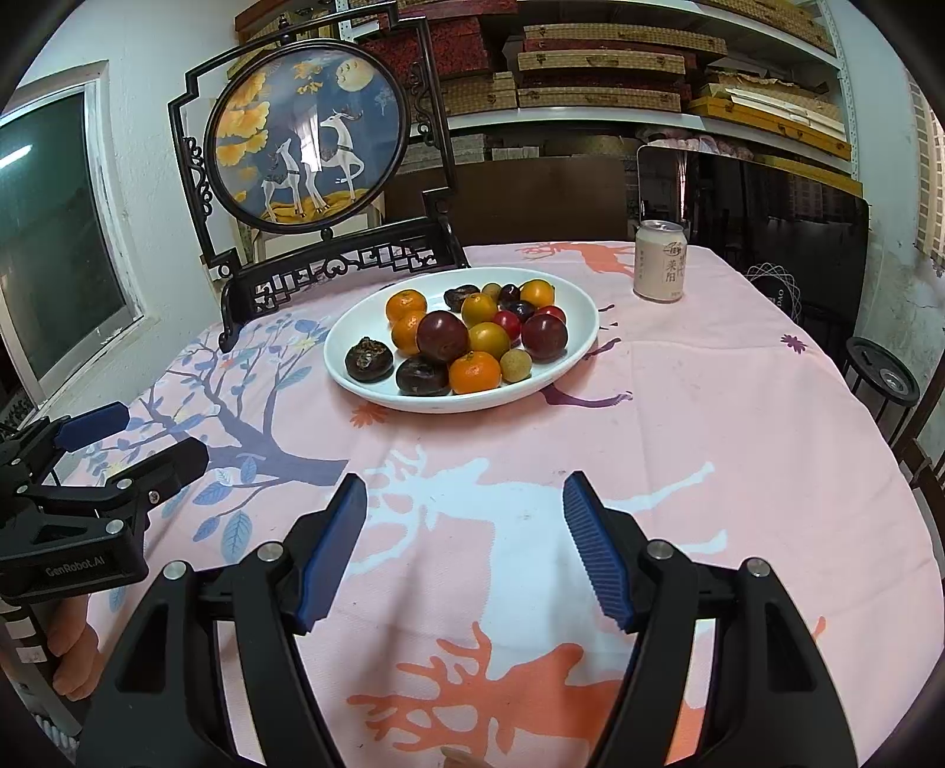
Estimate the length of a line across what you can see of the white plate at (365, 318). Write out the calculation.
True size ≈ 24.1 cm
Edge pixels: (324, 361), (598, 319)
Size in the image = sqrt((598 - 324)^2 + (361 - 319)^2) = 277 px
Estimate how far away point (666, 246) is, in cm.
34.1
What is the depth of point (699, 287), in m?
0.399
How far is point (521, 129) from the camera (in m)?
1.009
